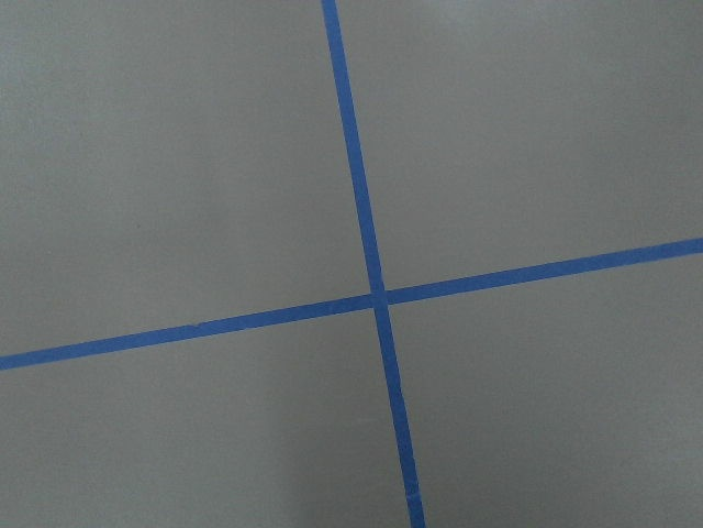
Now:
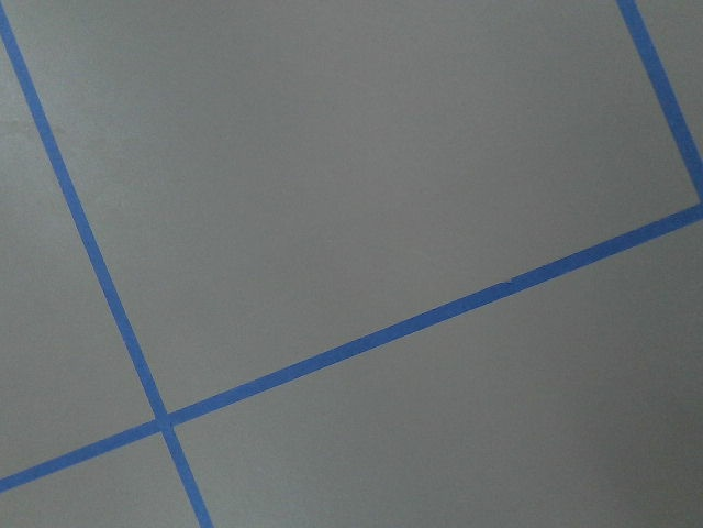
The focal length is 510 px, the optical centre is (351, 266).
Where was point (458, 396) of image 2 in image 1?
[133, 421]
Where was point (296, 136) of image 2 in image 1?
[46, 149]
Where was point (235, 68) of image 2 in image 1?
[9, 76]
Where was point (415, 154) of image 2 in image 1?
[145, 191]
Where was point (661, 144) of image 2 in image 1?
[352, 234]
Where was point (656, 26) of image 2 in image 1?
[368, 132]
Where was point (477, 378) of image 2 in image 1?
[153, 408]
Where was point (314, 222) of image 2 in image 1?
[43, 231]
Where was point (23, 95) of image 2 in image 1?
out of view
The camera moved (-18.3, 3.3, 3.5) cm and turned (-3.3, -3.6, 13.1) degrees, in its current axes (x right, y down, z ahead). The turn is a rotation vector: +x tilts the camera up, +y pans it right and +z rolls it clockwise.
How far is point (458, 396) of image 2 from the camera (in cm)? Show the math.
In image 1: (133, 421)
Lens distortion: small
With the camera's turn undone = (133, 421) rotated by (3.3, 3.6, -13.1) degrees = (209, 426)
Parallax in x = 209 - 458 = -249 px
Pixels from centre = 209 - 351 = -142 px
Depth = (focal length * move right - pixels from centre * move ahead) / parallax = (510 * (-18.3) - (-142) * 3.5) / (-249) = (-9333 - (-497)) / (-249) = -8836 / (-249) = 35.5 cm
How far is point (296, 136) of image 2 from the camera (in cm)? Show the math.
In image 1: (46, 149)
Lens distortion: small
With the camera's turn undone = (46, 149) rotated by (3.3, 3.6, -13.1) degrees = (64, 190)
Parallax in x = 64 - 296 = -232 px
Pixels from centre = 64 - 351 = -287 px
Depth = (focal length * move right - pixels from centre * move ahead) / parallax = (510 * (-18.3) - (-287) * 3.5) / (-232) = (-9333 - (-1004.5)) / (-232) = -8328.5 / (-232) = 35.9 cm
